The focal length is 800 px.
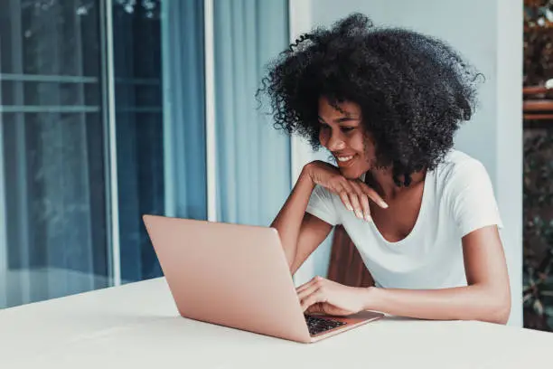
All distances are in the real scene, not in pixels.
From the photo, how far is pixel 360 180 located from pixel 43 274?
1405mm

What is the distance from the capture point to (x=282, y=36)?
3824mm

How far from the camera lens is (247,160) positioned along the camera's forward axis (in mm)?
3691

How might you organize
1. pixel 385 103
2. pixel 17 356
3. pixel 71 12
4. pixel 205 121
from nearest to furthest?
pixel 17 356, pixel 385 103, pixel 71 12, pixel 205 121

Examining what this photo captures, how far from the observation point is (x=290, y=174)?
3912 mm

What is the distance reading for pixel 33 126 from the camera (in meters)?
2.86

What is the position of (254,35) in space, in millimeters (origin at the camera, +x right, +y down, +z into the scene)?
(-102, -683, 3688)

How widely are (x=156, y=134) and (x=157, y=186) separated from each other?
215 millimetres

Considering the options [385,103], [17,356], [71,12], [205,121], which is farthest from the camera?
[205,121]

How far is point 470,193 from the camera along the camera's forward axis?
71.7 inches

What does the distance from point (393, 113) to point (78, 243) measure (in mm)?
1614

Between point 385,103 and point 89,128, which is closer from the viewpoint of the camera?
point 385,103

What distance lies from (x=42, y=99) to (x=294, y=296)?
71.1 inches

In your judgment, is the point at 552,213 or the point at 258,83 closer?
the point at 552,213

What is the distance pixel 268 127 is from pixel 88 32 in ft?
3.52

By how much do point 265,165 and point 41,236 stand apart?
1.21 m

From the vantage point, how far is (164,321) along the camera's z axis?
5.39 ft

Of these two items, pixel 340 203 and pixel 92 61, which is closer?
pixel 340 203

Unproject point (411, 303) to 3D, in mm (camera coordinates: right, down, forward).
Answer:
(265, 233, 1572)

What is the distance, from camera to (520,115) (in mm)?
3160

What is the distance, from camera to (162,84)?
3301mm

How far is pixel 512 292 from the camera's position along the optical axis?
127 inches

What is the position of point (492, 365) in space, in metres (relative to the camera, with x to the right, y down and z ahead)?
(0.34, 0.28, 1.26)
